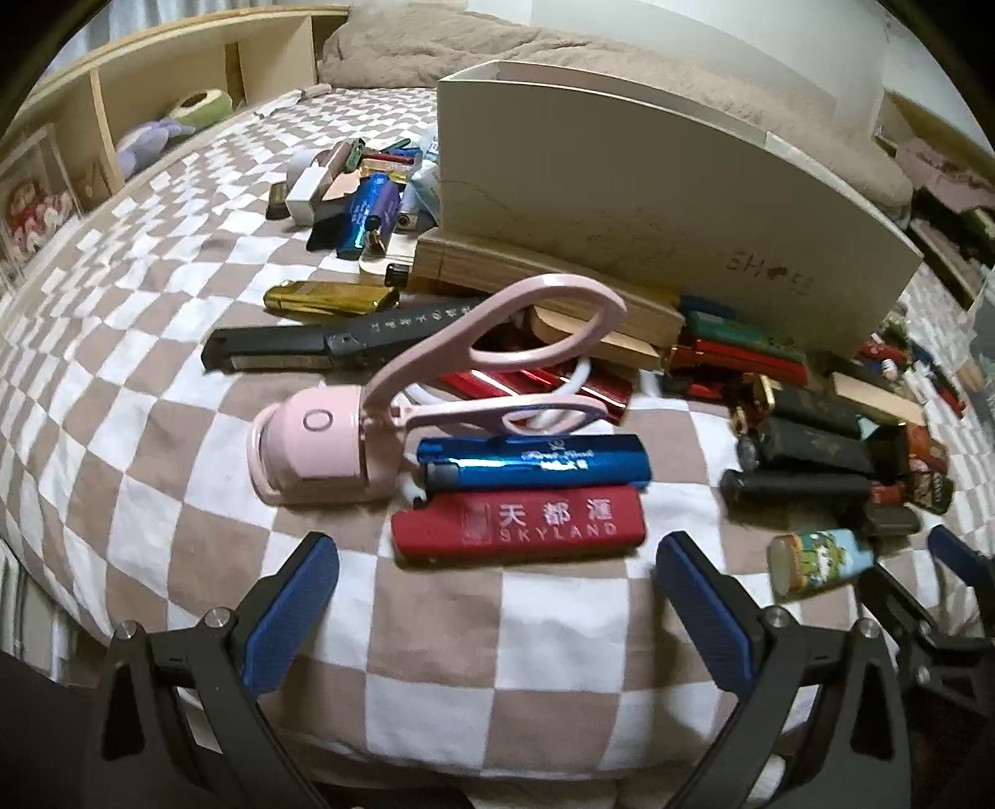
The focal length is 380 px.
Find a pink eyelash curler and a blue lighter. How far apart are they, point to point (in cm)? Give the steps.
Pink eyelash curler: pixel (386, 429), depth: about 11.0 cm
Blue lighter: pixel (534, 464), depth: about 12.3 cm
Gap across the image: about 4.6 cm
Depth gap = 12.3 - 11.0 = 1.3 cm
Distance = sqrt(gap across the image^2 + depth gap^2) = sqrt(4.6^2 + 1.3^2) = 4.8 cm
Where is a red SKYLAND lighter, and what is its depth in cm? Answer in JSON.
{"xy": [522, 526], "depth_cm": 11.1}
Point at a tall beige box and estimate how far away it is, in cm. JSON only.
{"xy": [653, 186], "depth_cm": 13.4}
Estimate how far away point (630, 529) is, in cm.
11.1
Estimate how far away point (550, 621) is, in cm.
10.3
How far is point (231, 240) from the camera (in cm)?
20.3
